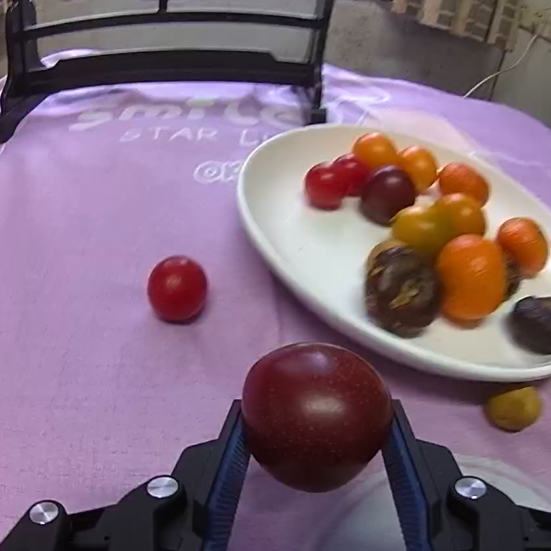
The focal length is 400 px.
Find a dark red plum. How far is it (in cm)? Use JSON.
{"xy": [318, 416], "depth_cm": 9.5}
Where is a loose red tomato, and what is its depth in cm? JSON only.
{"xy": [177, 289], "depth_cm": 18.1}
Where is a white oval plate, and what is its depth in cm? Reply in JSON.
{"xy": [295, 248], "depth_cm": 23.2}
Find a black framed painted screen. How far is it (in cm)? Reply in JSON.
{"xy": [163, 70], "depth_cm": 35.9}
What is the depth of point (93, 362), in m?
0.167
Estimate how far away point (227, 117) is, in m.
0.353
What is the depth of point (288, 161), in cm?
27.6
